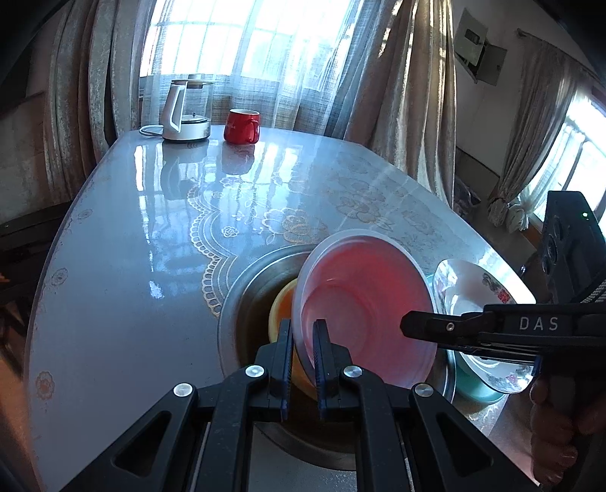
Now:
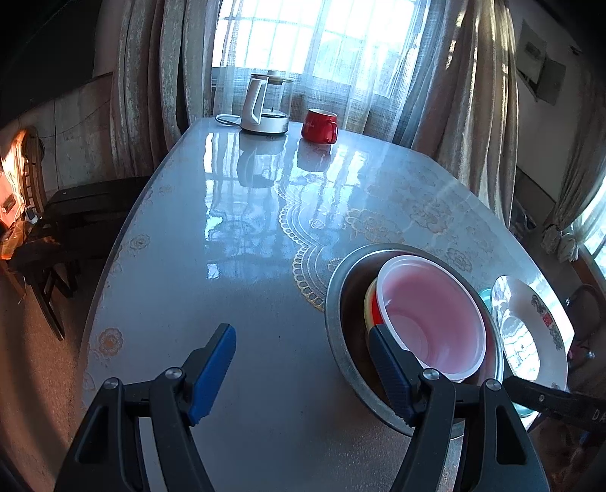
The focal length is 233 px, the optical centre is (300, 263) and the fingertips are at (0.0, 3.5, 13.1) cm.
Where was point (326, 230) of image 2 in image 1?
[240, 237]
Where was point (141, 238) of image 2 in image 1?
[60, 273]
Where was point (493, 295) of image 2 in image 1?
[435, 282]
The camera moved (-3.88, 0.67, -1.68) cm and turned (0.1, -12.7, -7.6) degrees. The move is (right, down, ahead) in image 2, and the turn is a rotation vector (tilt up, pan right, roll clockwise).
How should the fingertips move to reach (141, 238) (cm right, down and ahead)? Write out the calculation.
Same point in image 1: (60, 273)
Lens distortion: too large to triangulate
Depth ≈ 21.9 cm
Right of the camera ≈ -18.2 cm
Down from the camera ≈ -2.8 cm
Offset = (right, down, depth) - fingertips = (-18.2, -2.8, 21.9) - (0.0, 3.5, 13.1) = (-18.2, -6.3, 8.8) cm
Is that point where the fingertips would close? no
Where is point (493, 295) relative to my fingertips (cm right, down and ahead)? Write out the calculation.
Same point in image 1: (435, 282)
Lens distortion: too large to triangulate
Depth ≈ 20.1 cm
Right of the camera ≈ 22.5 cm
Down from the camera ≈ 3.7 cm
Offset = (right, down, depth) - fingertips = (22.5, 3.7, 20.1) - (0.0, 3.5, 13.1) = (22.5, 0.2, 7.0) cm
Is that point where the fingertips would close? no
